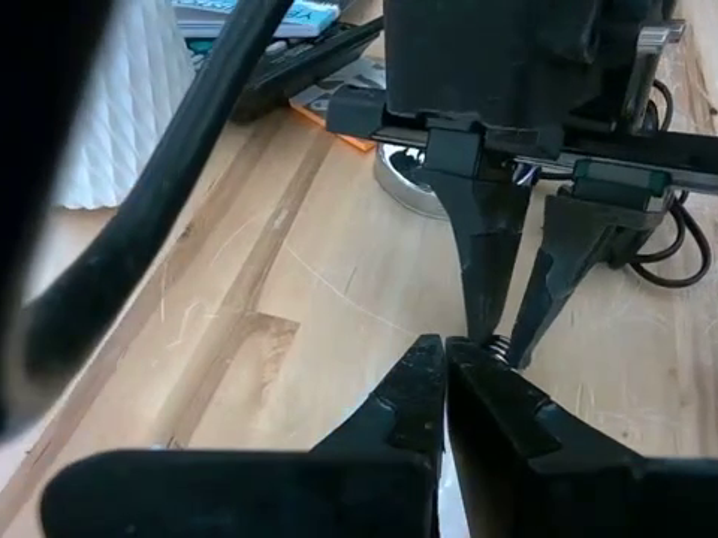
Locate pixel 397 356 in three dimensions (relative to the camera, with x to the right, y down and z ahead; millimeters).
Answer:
(18, 41, 224)

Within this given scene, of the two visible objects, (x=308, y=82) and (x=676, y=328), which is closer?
(x=676, y=328)

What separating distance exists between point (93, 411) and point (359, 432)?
19.8 centimetres

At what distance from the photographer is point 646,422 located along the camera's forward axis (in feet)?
0.65

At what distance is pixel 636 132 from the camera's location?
0.16 meters

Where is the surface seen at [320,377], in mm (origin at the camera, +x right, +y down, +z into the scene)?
(-17, 49, 220)

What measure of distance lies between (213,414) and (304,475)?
0.637ft

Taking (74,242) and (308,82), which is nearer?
(74,242)

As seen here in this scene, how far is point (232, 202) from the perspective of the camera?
0.955 ft

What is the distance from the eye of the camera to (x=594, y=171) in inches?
6.28

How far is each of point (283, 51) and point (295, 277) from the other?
0.18 m

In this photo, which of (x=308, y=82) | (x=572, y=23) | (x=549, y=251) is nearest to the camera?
(x=572, y=23)

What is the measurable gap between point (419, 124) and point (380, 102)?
0.71 inches

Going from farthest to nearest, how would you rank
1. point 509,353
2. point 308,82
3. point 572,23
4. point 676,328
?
point 308,82 > point 676,328 > point 509,353 > point 572,23

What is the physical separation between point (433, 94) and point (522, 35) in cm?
2.6

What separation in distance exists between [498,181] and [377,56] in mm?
234

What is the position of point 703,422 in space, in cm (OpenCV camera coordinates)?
(14.7, 6.5, 19.6)

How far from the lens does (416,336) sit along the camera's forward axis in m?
0.23

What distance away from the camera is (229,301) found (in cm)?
24.8

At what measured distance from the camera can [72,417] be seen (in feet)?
0.71

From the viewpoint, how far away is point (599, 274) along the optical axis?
0.804ft

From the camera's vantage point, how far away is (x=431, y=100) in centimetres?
12.2

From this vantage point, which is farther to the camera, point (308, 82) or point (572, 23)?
point (308, 82)
